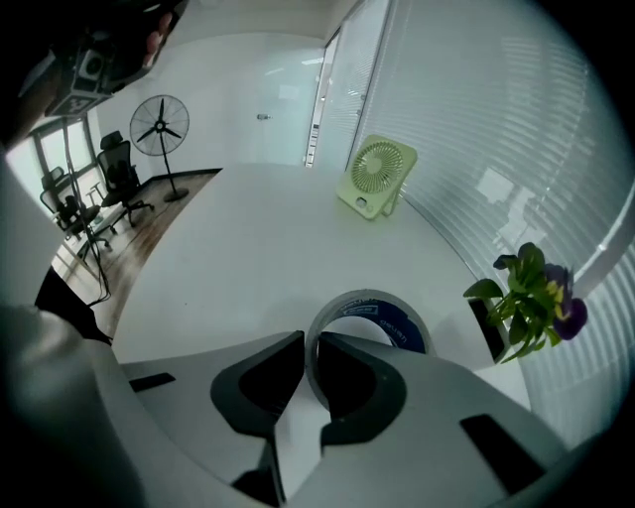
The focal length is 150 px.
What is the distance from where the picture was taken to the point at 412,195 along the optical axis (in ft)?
1.501

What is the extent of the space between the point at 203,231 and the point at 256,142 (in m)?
2.640

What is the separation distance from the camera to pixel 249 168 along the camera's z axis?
0.403 m

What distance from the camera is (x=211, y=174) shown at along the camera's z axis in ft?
7.227

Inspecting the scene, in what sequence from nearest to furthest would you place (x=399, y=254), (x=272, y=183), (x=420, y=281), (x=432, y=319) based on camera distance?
(x=432, y=319) < (x=420, y=281) < (x=399, y=254) < (x=272, y=183)

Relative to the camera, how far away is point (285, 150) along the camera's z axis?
7.224 feet

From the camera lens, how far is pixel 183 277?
0.139 m

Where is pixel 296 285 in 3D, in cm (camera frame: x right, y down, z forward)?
(-2.5, 3.4, 16.5)

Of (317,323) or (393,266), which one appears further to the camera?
(393,266)

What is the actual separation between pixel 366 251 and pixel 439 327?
0.150 meters

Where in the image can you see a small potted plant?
[532,294]

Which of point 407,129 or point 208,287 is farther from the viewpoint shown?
point 407,129

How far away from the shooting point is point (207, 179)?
2.055 metres

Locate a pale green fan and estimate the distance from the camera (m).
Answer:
[376,176], 0.268 m

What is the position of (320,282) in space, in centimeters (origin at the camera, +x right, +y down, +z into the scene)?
(0.3, 3.2, 17.4)

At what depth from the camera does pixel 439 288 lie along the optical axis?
0.202 metres

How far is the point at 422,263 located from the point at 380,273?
105 mm

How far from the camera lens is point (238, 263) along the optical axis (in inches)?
6.69

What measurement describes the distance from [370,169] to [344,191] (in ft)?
0.243
